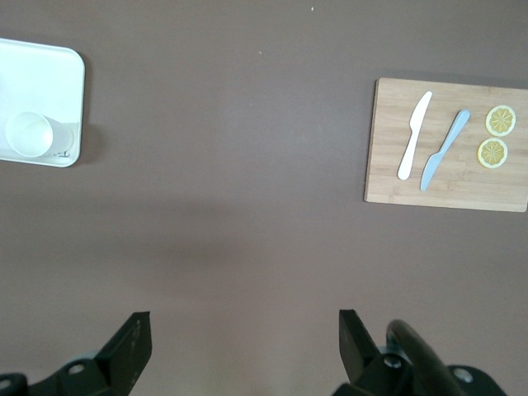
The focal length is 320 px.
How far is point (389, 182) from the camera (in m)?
0.630
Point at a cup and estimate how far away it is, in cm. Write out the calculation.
Pixel: (34, 135)
Endpoints: (39, 114), (39, 156)
Apparent size = 156 - 114 = 42 px
Actual size ≈ 7.5 cm
Distance from the camera = focal length * actual size / apparent size = 320 * 7.5 / 42 = 57.1 cm
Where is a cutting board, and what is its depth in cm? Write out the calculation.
Pixel: (464, 185)
Endpoints: (445, 206), (455, 84)
Apparent size = sqrt((455 - 445)^2 + (206 - 84)^2) = 122 px
Actual size ≈ 24.1 cm
Distance from the camera = focal length * actual size / apparent size = 320 * 24.1 / 122 = 63.2 cm
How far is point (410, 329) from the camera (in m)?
0.111
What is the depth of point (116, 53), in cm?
59.7
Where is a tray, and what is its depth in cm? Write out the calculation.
Pixel: (41, 76)
Endpoints: (37, 163), (43, 44)
Apparent size = sqrt((43 - 37)^2 + (163 - 44)^2) = 119 px
Actual size ≈ 22.0 cm
Distance from the camera = focal length * actual size / apparent size = 320 * 22.0 / 119 = 59.2 cm
